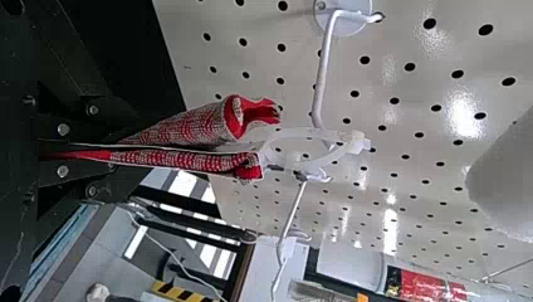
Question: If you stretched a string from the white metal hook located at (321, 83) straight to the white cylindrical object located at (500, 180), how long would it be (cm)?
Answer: 8.1 cm.

